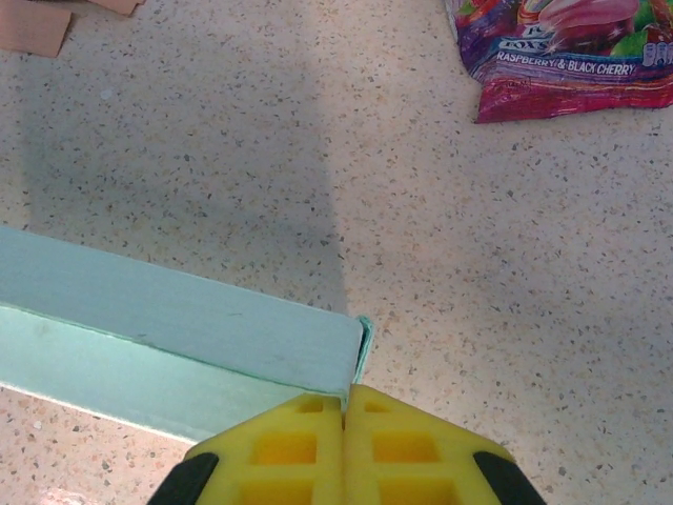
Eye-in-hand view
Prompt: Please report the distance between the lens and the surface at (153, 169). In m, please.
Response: It's 0.240 m away.

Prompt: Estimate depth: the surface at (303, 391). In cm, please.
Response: About 8.8 cm from the camera.

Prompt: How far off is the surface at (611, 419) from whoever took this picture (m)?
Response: Somewhere near 0.199 m.

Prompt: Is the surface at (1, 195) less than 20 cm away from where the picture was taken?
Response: no

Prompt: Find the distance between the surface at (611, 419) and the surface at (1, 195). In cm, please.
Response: ~35.0 cm

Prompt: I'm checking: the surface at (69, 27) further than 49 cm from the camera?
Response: no

